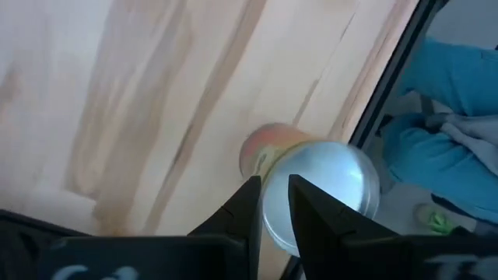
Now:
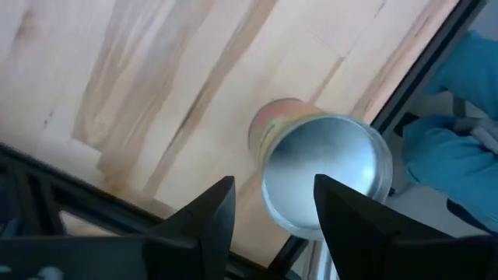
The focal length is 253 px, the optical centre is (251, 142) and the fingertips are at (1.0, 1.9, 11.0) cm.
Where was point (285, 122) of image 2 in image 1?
[276, 152]
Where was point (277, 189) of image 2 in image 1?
[277, 218]
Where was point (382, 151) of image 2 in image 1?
[367, 169]
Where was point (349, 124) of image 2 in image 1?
[334, 148]
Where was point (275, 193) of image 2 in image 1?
[275, 221]
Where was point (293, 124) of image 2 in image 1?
[284, 153]
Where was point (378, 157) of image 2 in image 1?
[364, 176]
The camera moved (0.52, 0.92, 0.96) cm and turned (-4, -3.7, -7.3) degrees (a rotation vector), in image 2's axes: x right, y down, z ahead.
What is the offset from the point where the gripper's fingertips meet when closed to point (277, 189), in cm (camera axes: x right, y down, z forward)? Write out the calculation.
Match in image 1: (277, 218)
Lens distortion: small
Corrected for the turn = (277, 218) rotated by (4, 3.7, 7.3) degrees = (284, 203)
Parallax in y = 203 − 189 = 14 px
Pixels from centre = 203 − 142 = 61 px
Depth = (focal length × move down − pixels from centre × move ahead) / parallax = (253 × 0.92 − 61 × 0.96) / 14 = (232.76 − 58.56) / 14 = 174.2 / 14 = 12.4 cm
Right of the camera = (x − centre x) × depth / focal length = (277 − 251) × 12.4 / 253 = 1.3 cm
Down from the camera = (y − centre y) × depth / focal length = (189 − 142) × 12.4 / 253 = 2.3 cm
From the fingertips = (right, down, depth) − fingertips = (1.3, 2.3, 12.4) − (1.0, 1.9, 11.0) = (0.3, 0.4, 1.4) cm
Between the fingers? maybe
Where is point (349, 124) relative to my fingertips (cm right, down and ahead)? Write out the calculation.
Match in image 1: (334, 148)
Lens distortion: small
Corrected for the turn = (334, 148) rotated by (4, 3.7, 7.3) degrees = (352, 142)
Parallax in y = 142 − 124 = 18 px
Pixels from centre = 142 − 142 = 0 px
Depth = (focal length × move down − pixels from centre × move ahead) / parallax = (253 × 0.92 − 0 × 0.96) / 18 = (232.76 − 0) / 18 = 232.76 / 18 = 12.9 cm
Right of the camera = (x − centre x) × depth / focal length = (349 − 251) × 12.9 / 253 = 5.0 cm
Down from the camera = (y − centre y) × depth / focal length = (124 − 142) × 12.9 / 253 = -0.9 cm
From the fingertips = (right, down, depth) − fingertips = (5.0, -0.9, 12.9) − (1.0, 1.9, 11.0) = (4.0, -2.8, 1.9) cm
Between the fingers? no
